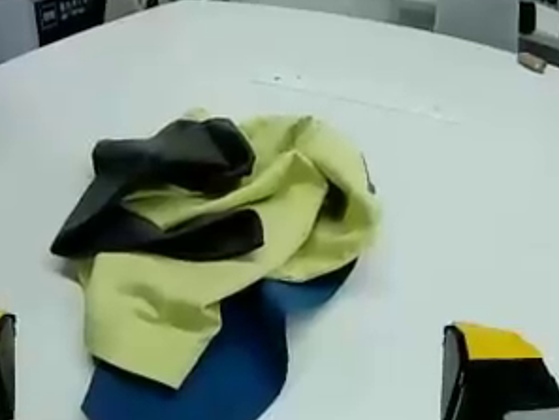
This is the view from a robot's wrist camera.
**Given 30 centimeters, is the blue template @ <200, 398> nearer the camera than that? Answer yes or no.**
yes

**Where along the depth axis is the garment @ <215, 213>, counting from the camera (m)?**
0.235 meters

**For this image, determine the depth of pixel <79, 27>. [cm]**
195.9 centimeters

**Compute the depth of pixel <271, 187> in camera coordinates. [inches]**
11.0 inches

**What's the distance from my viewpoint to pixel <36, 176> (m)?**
0.311 meters

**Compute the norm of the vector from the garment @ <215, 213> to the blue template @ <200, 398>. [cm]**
10.7 centimeters

